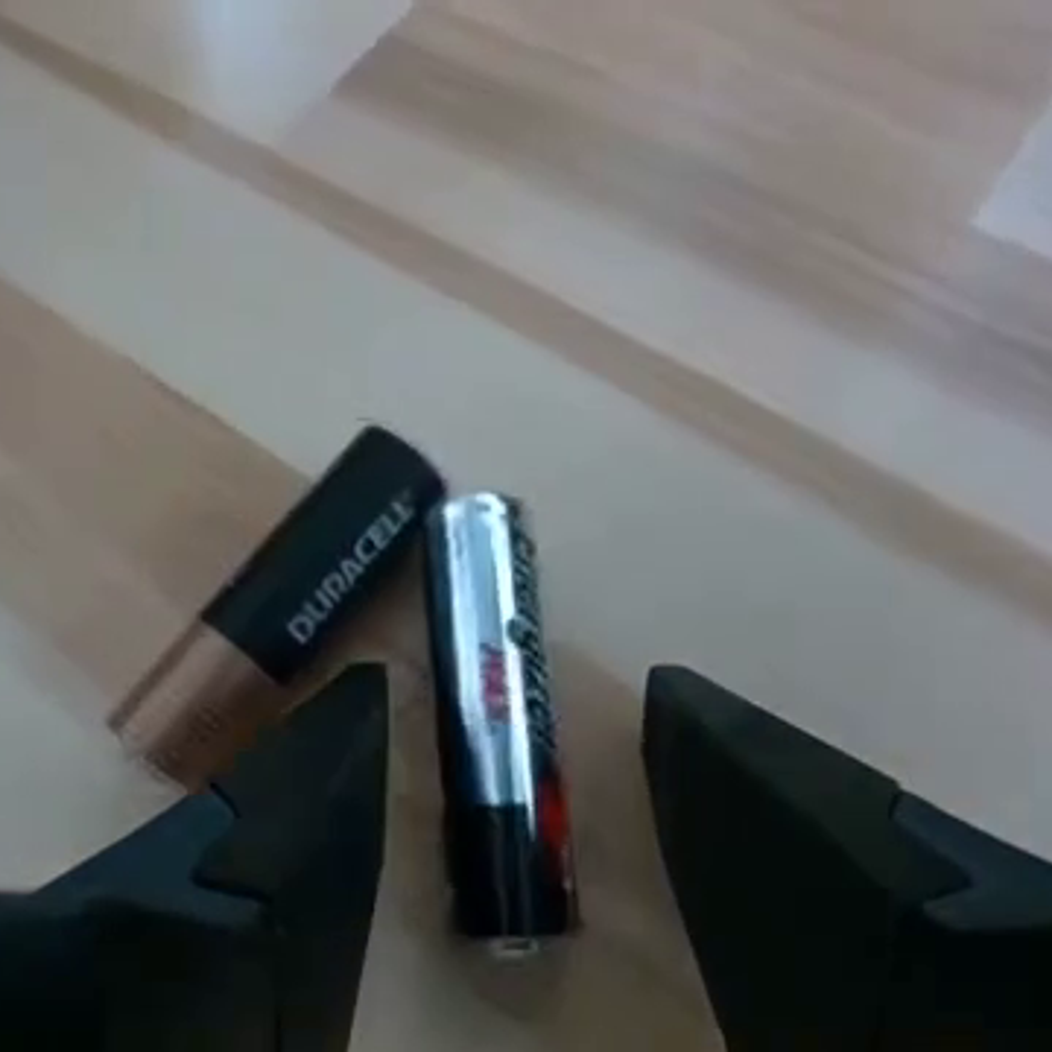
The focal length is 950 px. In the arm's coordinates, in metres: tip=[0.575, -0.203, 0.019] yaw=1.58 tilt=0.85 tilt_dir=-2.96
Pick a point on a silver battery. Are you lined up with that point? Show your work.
Silver battery: pixel (492, 711)
Where the gripper would land if lowered vertically: (517, 700)
Error right in the image ≈ -0.002 m
Error up in the image ≈ -0.004 m
Image right, in the arm's axes = (cos(yaw), sin(yaw)) = (cos(1.58), sin(1.58)) = (-0.009, 1.000)
Image up, in the arm's axes = (-sin(yaw), cos(yaw)) = (-1.000, -0.009)
Move = error right · image right + error up · image up = -0.002 · (-0.009, 1.000) + (-0.004) · (-1.000, -0.009) = (0.004, -0.002) m
Target = tip + move = (0.575, -0.203) + (0.004, -0.002) = (0.579, -0.205) m
Length of the move = √(0.004² + (-0.002)²) = 0.004 m
Lined up (within 0.02 m)? 0.004 < 0.02, so yes
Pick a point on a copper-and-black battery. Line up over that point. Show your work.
Copper-and-black battery: pixel (281, 609)
Where the gripper would land if lowered vertically: (517, 700)
Error right in the image ≈ -0.025 m
Error up in the image ≈ 0.008 m
Image right, in the arm's axes = (cos(yaw), sin(yaw)) = (cos(1.58), sin(1.58)) = (-0.009, 1.000)
Image up, in the arm's axes = (-sin(yaw), cos(yaw)) = (-1.000, -0.009)
Move = error right · image right + error up · image up = -0.025 · (-0.009, 1.000) + 0.008 · (-1.000, -0.009) = (-0.008, -0.025) m
Target = tip + move = (0.575, -0.203) + (-0.008, -0.025) = (0.567, -0.228) m
Length of the move = √((-0.008)² + (-0.025)²) = 0.026 m
Lined up before moving (within 0.02 m)? 0.026 ≥ 0.02, so no
